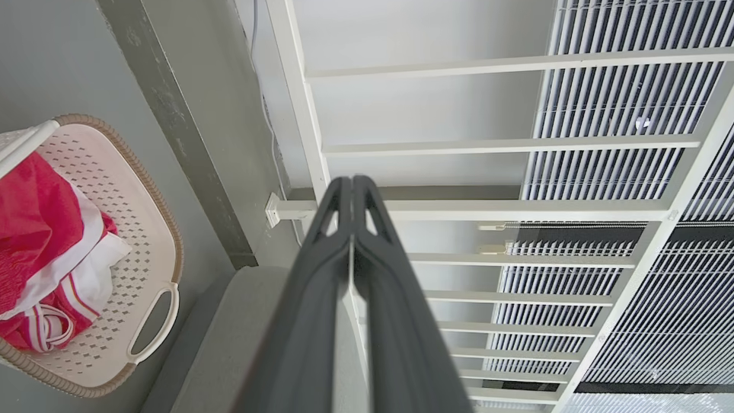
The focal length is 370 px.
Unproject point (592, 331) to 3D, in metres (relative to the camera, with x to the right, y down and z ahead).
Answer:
(0.665, 0.368, 1.174)

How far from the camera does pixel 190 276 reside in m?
0.783

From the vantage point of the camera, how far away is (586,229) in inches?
42.47

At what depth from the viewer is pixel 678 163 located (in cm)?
88.5

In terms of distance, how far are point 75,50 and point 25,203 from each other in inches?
10.76

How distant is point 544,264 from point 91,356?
3.427 ft

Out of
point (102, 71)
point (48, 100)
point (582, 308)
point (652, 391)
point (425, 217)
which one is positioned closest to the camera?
point (48, 100)

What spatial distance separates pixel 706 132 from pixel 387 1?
28.51 inches

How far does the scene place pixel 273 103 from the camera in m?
1.047

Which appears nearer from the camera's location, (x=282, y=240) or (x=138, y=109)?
(x=138, y=109)

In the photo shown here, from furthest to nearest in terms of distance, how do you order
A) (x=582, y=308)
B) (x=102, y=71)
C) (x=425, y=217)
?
(x=582, y=308) → (x=425, y=217) → (x=102, y=71)

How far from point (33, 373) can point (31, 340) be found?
0.137 metres

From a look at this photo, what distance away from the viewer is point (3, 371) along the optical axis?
0.403m

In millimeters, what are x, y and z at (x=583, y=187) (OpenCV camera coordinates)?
(545, -49, 974)

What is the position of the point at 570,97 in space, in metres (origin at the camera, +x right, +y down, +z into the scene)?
(0.427, -0.231, 0.788)

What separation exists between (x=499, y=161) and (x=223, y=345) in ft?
2.934

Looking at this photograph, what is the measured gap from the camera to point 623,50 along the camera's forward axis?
2.344 ft

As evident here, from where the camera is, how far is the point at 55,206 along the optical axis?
0.387 meters

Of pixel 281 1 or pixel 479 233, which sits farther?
pixel 479 233

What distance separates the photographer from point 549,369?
4.584ft

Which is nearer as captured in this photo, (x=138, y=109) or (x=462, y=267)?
(x=138, y=109)

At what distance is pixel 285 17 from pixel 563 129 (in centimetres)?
64.4

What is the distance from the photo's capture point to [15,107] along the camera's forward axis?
0.402 meters
